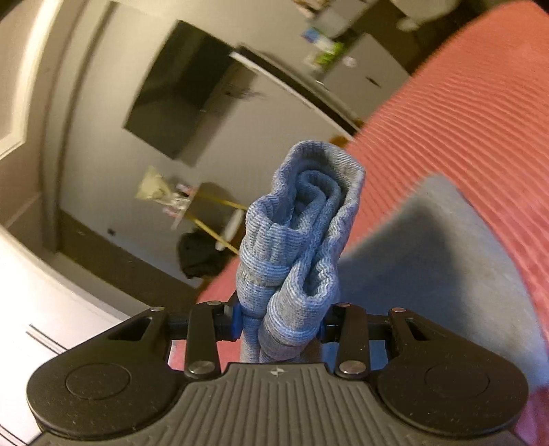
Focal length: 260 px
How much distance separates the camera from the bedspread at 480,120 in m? 0.25 m.
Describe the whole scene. In a tilted view of an indoor room, a black gripper pinches a crumpled blue and white cloth. Below it is a reddish covering with a piece of grey fabric lying on top. The blurred background has pale walls, dark rectangular shapes and a yellowish frame.
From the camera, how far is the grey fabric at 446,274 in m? 0.20 m.
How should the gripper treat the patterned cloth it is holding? Keep a gentle but firm grip so the soft cloth neither slips out nor gets pulled out of shape.
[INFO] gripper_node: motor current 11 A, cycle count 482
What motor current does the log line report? 11 A
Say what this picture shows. A black two-fingered gripper holds up a bunched blue and white patterned cloth above a red-covered surface with grey fabric on it.
